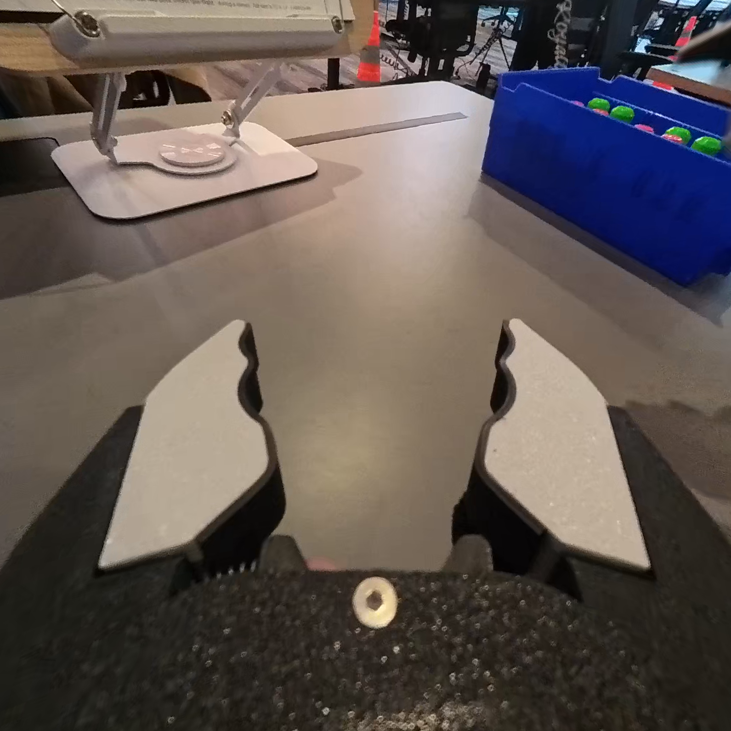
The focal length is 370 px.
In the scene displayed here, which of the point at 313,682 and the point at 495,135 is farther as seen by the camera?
the point at 495,135

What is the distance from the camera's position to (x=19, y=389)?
21.0 cm

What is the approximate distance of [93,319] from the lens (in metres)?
0.245

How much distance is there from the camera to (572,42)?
9.250 ft

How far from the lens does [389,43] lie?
11.502 feet

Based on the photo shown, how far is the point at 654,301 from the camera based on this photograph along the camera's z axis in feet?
1.030

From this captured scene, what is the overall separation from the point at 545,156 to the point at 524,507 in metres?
0.432

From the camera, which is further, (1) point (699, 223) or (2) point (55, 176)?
(2) point (55, 176)

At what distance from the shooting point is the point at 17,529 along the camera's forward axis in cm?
16.9

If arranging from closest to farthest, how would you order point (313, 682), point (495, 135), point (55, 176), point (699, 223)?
point (313, 682)
point (699, 223)
point (55, 176)
point (495, 135)

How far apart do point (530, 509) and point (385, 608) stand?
1.18 inches

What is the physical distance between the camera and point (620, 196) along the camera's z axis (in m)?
0.336

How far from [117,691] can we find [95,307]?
0.878 feet

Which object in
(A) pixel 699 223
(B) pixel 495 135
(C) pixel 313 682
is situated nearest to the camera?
(C) pixel 313 682

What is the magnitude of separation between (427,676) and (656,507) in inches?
1.95

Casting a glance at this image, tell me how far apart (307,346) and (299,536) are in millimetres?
115

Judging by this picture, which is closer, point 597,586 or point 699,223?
point 597,586

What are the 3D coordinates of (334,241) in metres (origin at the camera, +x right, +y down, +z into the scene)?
(-0.026, -0.111, 0.326)

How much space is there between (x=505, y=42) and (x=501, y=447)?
583.0 cm

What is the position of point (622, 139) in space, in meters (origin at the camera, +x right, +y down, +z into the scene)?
(0.231, -0.203, 0.311)

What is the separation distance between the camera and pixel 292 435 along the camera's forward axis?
206mm

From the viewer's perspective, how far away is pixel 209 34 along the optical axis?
240 mm

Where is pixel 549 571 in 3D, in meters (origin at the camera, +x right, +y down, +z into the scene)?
(0.031, 0.034, 0.063)
